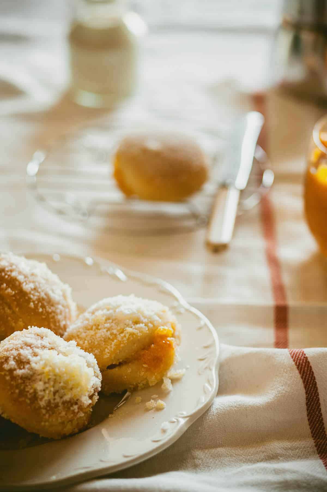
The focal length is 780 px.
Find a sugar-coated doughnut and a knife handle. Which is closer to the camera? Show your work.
Sugar-coated doughnut: pixel (127, 341), depth ≈ 51.8 cm
Knife handle: pixel (222, 218), depth ≈ 68.0 cm
Depths: 51.8 < 68.0
Answer: sugar-coated doughnut
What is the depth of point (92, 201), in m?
0.735
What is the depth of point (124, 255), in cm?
67.5
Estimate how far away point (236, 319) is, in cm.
61.6
